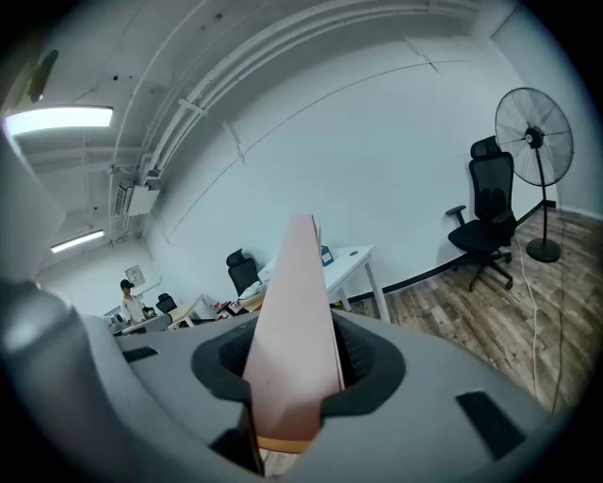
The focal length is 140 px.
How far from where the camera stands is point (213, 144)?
1610 millimetres

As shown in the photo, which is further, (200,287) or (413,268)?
(200,287)

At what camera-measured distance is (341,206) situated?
1.374 metres

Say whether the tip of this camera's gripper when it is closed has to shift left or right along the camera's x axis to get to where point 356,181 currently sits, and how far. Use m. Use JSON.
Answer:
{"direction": "right", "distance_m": 0.550}

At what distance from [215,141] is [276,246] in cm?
172.5

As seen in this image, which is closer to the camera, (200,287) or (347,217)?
(347,217)

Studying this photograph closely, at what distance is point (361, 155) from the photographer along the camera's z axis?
1188 millimetres

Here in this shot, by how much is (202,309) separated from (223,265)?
1.875 meters

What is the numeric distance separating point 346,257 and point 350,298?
88.2 cm

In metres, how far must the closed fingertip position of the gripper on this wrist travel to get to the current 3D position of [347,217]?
1.397

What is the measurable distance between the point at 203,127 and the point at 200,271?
8.190ft

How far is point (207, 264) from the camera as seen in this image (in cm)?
225.0

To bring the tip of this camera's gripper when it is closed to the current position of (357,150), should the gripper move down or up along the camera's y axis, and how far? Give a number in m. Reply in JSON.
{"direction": "up", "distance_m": 0.903}

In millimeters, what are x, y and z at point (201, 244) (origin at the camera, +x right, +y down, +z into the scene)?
(-1716, 100, 2172)

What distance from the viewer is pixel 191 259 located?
7.885ft

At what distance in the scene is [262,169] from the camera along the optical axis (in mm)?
1505

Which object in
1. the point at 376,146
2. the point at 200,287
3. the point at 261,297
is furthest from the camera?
the point at 200,287

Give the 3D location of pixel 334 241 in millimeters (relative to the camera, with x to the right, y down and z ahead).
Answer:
(368, 22, 1492)

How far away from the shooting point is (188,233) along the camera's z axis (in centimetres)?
222.4

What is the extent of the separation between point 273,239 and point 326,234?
2.081 ft

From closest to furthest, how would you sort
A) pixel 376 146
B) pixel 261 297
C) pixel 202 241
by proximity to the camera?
pixel 261 297 < pixel 376 146 < pixel 202 241

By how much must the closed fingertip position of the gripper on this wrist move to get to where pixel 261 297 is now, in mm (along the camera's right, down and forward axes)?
(-259, 348, 808)

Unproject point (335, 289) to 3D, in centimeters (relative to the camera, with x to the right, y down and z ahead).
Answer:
(21.5, 30.4, 82.3)

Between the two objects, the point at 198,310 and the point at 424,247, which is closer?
the point at 424,247

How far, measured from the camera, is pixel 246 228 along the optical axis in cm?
177.9

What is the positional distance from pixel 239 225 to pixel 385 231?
5.715 feet

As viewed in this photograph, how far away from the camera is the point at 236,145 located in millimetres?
1497
